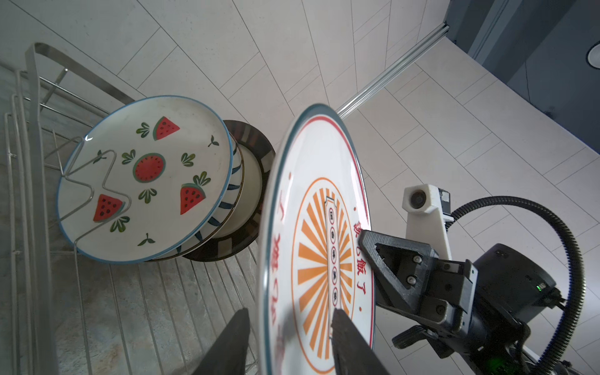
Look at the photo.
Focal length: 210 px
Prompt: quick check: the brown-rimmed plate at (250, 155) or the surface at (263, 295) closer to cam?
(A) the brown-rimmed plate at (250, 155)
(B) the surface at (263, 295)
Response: (B) the surface at (263, 295)

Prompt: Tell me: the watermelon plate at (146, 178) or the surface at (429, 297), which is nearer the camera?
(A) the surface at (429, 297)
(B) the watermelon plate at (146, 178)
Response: (A) the surface at (429, 297)

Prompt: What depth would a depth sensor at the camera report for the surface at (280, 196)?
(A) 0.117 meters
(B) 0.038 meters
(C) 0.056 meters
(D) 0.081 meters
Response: (D) 0.081 meters

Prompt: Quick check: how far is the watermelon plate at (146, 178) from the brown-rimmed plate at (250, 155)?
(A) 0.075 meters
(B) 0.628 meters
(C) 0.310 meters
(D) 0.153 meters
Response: (D) 0.153 meters

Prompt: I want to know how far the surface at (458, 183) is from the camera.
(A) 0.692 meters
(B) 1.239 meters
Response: (A) 0.692 meters

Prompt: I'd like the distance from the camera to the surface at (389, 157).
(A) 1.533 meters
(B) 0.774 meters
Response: (B) 0.774 meters

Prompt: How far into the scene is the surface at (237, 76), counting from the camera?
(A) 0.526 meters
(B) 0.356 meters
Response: (A) 0.526 meters

